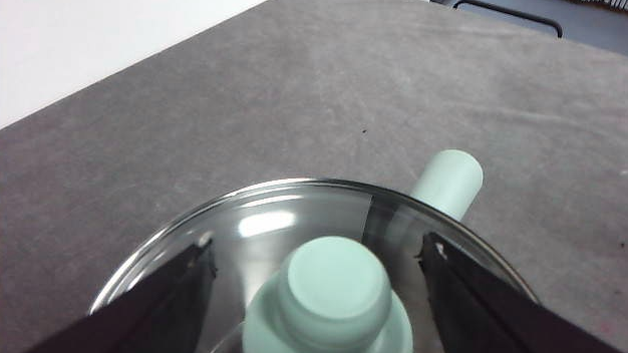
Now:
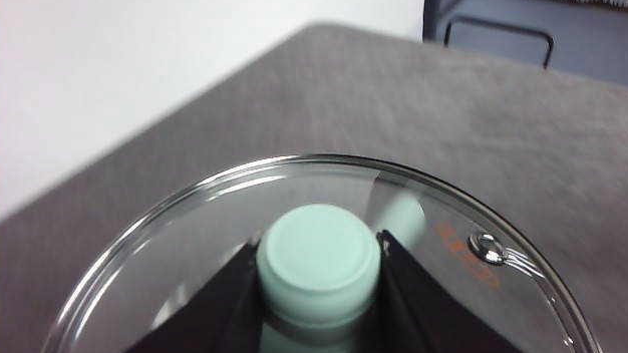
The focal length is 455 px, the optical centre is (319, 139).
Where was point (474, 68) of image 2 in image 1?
[499, 36]
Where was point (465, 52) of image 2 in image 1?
[489, 20]
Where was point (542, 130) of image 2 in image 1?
[579, 106]
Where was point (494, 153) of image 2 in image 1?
[527, 126]
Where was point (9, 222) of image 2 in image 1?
out of view
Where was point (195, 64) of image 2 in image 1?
[184, 3]
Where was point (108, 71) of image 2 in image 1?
out of view
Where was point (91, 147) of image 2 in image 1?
[53, 85]
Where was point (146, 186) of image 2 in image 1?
[117, 133]
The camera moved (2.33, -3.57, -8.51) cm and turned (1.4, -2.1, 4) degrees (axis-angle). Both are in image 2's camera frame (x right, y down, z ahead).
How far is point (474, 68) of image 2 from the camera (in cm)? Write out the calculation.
Match in image 1: (499, 36)
Lens distortion: small
Corrected for the turn = (499, 36) rotated by (-1.4, 2.1, -4) degrees = (510, 33)
Parallax in x = 510 - 474 = 36 px
Pixels from centre = 510 - 319 = 191 px
Depth = (focal length * move right - pixels from centre * move ahead) / parallax = (455 * 2.33 - 191 * (-8.51)) / 36 = (1060.15 - (-1625.41)) / 36 = 2685.56 / 36 = 74.6 cm
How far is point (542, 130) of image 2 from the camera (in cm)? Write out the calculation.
Match in image 1: (579, 106)
Lens distortion: small
Corrected for the turn = (579, 106) rotated by (-1.4, 2.1, -4) degrees = (598, 98)
Parallax in x = 598 - 542 = 56 px
Pixels from centre = 598 - 319 = 279 px
Depth = (focal length * move right - pixels from centre * move ahead) / parallax = (455 * 2.33 - 279 * (-8.51)) / 56 = (1060.15 - (-2374.29)) / 56 = 3434.44 / 56 = 61.3 cm
